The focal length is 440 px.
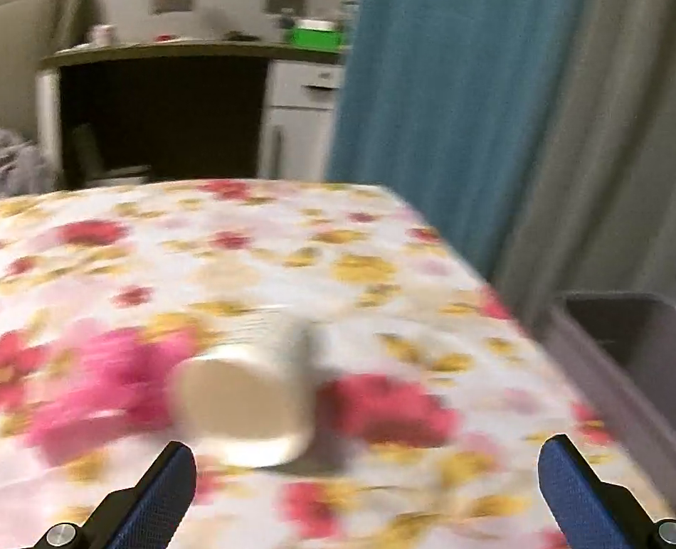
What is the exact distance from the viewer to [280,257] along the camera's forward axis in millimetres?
400

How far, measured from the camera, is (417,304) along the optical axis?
369 millimetres

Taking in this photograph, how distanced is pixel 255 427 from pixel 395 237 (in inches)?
12.52

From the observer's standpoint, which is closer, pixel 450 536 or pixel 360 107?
pixel 450 536

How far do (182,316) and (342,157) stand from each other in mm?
1011

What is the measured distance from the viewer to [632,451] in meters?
0.237

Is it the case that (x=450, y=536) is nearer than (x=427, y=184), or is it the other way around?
(x=450, y=536)

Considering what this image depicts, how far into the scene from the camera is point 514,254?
0.572 m

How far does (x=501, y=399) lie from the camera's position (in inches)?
11.00

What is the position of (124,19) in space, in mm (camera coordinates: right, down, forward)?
(-858, -1041, 1358)

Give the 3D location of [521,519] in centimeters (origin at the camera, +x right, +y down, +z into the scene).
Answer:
(10.1, 13.4, 19.6)

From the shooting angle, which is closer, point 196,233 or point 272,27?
point 196,233

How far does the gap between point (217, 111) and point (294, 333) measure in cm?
128.1

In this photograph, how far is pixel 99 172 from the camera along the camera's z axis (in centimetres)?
137.4

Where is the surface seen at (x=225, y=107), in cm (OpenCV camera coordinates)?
(-36.4, -54.6, 130.0)

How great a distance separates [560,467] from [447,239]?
26.03 inches

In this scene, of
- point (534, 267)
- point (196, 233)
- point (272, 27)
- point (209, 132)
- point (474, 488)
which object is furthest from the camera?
point (272, 27)

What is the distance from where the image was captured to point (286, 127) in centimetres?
128.6

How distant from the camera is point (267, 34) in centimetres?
159.5

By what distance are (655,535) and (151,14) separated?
6.294 feet

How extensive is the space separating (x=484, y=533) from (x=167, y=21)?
73.65 inches

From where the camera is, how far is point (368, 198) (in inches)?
22.37

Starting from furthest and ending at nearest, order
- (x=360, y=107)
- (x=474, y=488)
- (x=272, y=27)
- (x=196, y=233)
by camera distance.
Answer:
(x=272, y=27)
(x=360, y=107)
(x=196, y=233)
(x=474, y=488)
